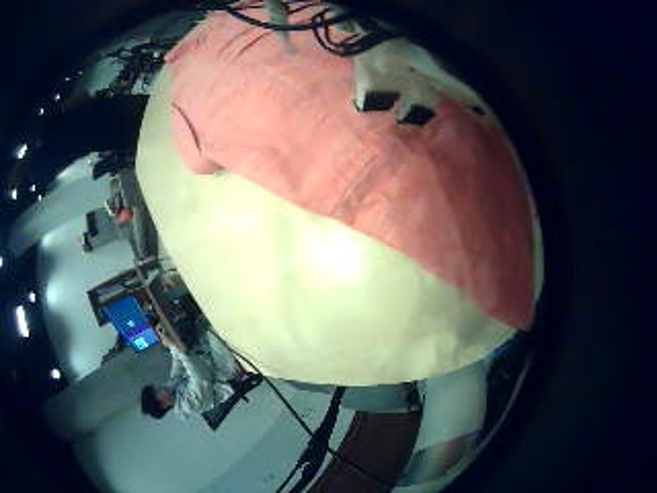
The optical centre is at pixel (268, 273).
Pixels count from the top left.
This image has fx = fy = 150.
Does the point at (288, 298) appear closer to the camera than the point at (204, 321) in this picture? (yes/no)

yes

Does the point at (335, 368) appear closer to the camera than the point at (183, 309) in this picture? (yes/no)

yes

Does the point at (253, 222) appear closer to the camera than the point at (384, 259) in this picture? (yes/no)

no

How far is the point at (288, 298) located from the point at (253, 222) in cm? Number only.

8.7

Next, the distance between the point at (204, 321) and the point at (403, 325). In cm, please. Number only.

140.9

